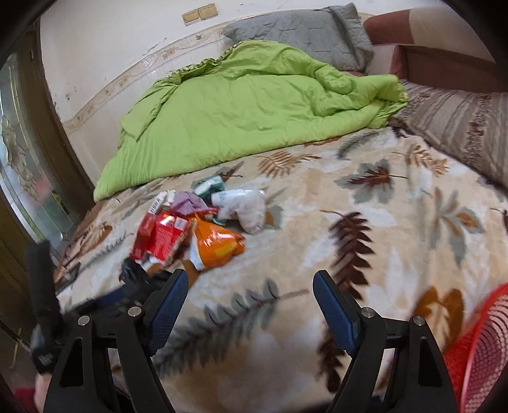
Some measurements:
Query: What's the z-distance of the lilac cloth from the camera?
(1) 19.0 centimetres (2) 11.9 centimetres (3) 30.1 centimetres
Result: 3
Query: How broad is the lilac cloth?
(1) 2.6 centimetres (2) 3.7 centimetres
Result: 2
